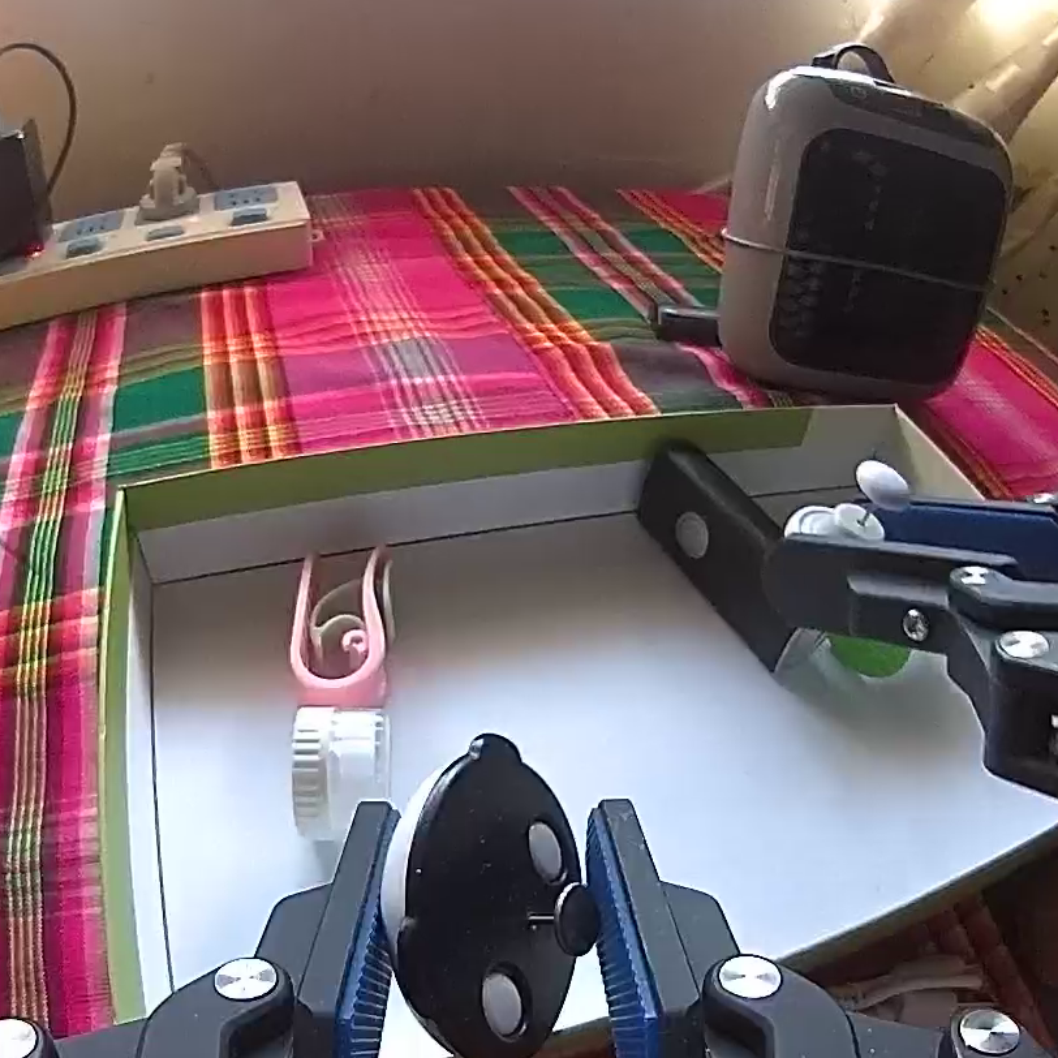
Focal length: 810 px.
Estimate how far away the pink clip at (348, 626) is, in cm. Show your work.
True size ≈ 2.2 cm
Opposite edges: (293, 625), (388, 628)
Apparent size = √((388 − 293)² + (628 − 625)²) = 95 px
Depth = focal length × true size / apparent size = 810 × 2.2 / 95 = 18.8 cm
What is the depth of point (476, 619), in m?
0.207
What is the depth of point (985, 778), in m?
0.182
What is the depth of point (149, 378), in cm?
28.1
